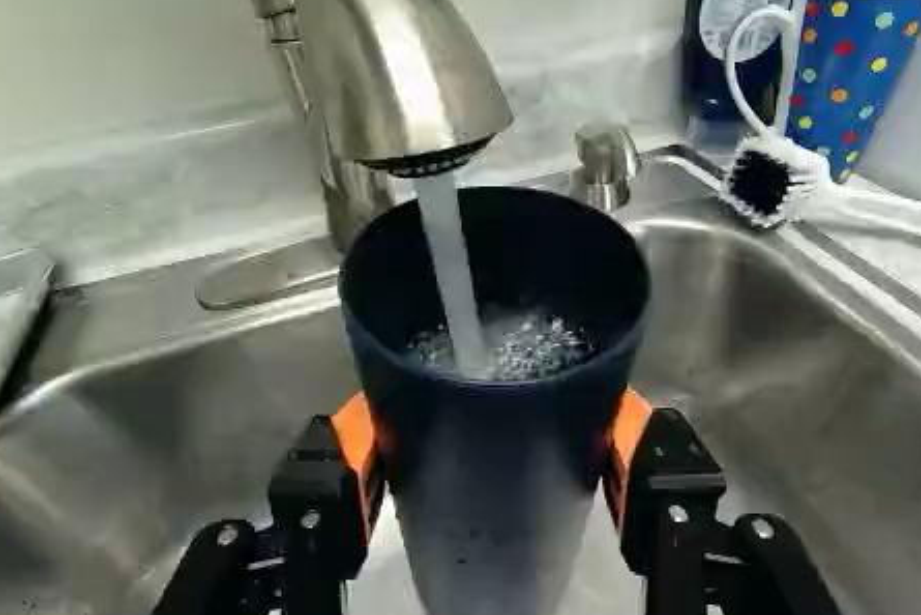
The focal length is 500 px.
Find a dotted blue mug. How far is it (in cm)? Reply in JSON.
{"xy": [853, 23], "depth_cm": 31.9}
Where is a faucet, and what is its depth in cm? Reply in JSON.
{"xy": [390, 79], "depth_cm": 12.8}
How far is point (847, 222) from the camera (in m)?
0.356
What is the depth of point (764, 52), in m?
0.391
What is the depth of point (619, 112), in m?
0.472
